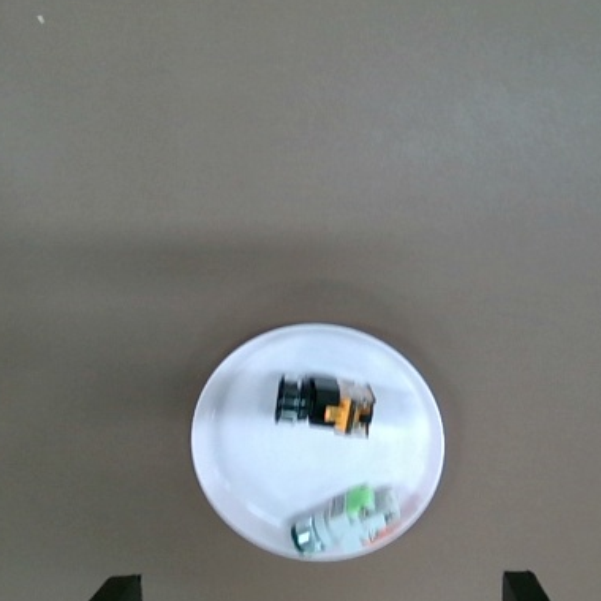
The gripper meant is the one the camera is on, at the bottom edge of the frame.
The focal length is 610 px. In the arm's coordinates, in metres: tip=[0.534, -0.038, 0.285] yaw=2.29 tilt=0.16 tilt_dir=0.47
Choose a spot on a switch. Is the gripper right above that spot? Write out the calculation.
Switch: at (325, 404)
Going straight down, the gripper lands at: (358, 342)
Error right in the picture ≈ -0.021 m
Error up in the picture ≈ -0.036 m
Picture right, in the arm's axes = (cos(yaw), sin(yaw)) = (cos(2.29), sin(2.29)) = (-0.659, 0.752)
Picture up, in the arm's axes = (-sin(yaw), cos(yaw)) = (-0.752, -0.659)
Move = error right × picture right + error up × picture up = -0.021 × (-0.659, 0.752) + (-0.036) × (-0.752, -0.659) = (0.041, 0.008) m
Target = tip + move = (0.534, -0.038) + (0.041, 0.008) = (0.575, -0.030) m
Length of the move = √(0.041² + 0.008²) = 0.042 m
Lined up (within 0.02 m)? 0.042 ≥ 0.02, so no
